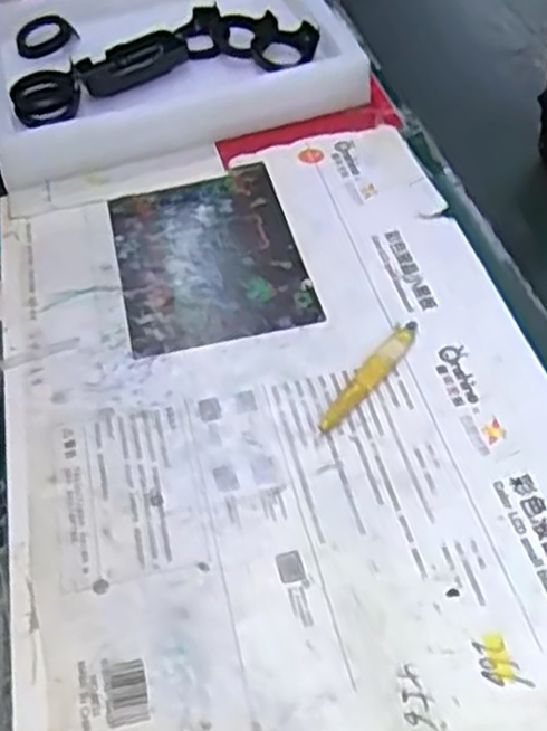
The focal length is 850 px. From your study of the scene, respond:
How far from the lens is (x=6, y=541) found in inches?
20.52

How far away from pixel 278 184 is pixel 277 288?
13.6cm

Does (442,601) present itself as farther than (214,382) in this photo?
No

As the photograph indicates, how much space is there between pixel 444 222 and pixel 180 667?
0.415 metres

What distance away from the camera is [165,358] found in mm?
622

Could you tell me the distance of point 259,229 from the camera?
0.718 metres

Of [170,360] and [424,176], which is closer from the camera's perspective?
[170,360]

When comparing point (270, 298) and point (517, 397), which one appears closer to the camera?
point (517, 397)

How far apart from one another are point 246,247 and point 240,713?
384 mm

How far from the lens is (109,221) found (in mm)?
738

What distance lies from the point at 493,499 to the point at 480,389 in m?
0.092

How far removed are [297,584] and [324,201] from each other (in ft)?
1.173

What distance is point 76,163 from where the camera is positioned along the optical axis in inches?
30.55

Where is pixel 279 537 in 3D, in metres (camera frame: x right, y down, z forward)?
(0.004, 0.104, 0.512)

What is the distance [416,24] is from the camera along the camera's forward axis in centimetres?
100.1

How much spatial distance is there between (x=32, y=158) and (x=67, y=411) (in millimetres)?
298

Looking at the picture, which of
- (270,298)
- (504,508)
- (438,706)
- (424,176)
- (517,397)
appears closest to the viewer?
(438,706)

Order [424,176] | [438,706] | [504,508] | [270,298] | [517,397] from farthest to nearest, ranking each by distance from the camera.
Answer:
1. [424,176]
2. [270,298]
3. [517,397]
4. [504,508]
5. [438,706]

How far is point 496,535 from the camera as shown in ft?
1.654

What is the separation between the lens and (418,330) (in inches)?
24.42

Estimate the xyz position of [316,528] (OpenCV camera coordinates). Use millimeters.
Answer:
(26, 98, 513)

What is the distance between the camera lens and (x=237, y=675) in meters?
0.450

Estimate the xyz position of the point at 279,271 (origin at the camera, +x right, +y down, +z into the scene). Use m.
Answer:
(0.004, -0.075, 0.681)
